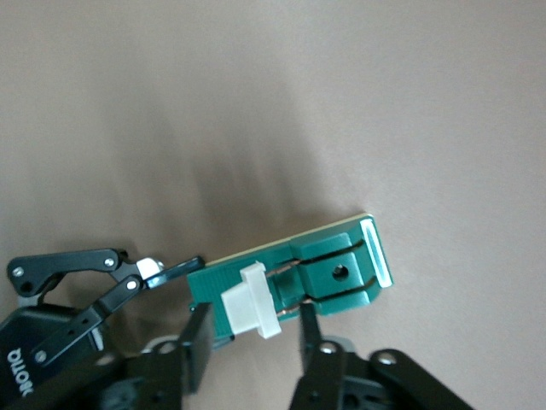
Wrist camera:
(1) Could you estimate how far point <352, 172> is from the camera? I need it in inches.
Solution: 8.6
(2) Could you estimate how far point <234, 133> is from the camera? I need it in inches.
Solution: 8.9
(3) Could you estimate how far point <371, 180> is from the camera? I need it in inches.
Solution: 8.6
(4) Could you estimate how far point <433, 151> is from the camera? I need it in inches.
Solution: 8.4
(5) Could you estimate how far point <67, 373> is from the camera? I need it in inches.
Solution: 4.0
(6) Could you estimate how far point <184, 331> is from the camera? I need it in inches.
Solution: 5.1
